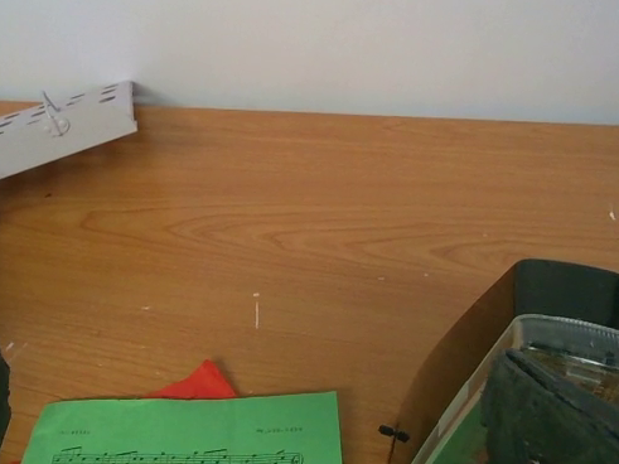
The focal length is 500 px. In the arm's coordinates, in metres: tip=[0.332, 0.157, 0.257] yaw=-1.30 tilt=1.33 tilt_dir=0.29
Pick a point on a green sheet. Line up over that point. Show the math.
Green sheet: at (270, 445)
Going straight down, the gripper lands: below the image
Offset right in the image ~ -0.013 m
Offset up in the image ~ 0.076 m
Image right, in the arm's axes = (cos(yaw), sin(yaw)) = (cos(-1.30), sin(-1.30)) = (0.267, -0.964)
Image up, in the arm's axes = (-sin(yaw), cos(yaw)) = (0.964, 0.267)
Move = offset right * image right + offset up * image up = -0.013 * (0.267, -0.964) + 0.076 * (0.964, 0.267) = (0.070, 0.033) m
New position = tip + move = (0.332, 0.157) + (0.070, 0.033) = (0.402, 0.190) m
Distance to move = sqrt(0.070**2 + 0.033**2) = 0.077 m
Already lined up (within 0.02 m)? 0.077 >= 0.02, so no
